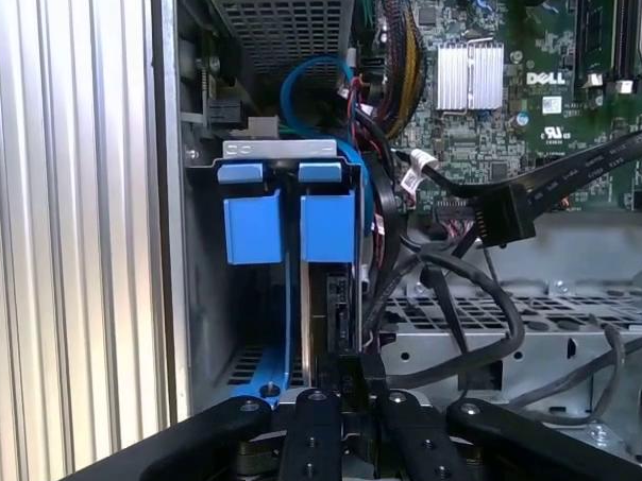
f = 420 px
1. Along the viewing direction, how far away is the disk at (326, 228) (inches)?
6.4
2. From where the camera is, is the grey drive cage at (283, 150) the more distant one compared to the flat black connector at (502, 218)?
yes
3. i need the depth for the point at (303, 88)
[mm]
236
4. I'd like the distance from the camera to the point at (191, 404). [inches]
6.4
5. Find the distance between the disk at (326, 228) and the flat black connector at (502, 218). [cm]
7.2
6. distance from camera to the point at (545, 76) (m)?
0.287
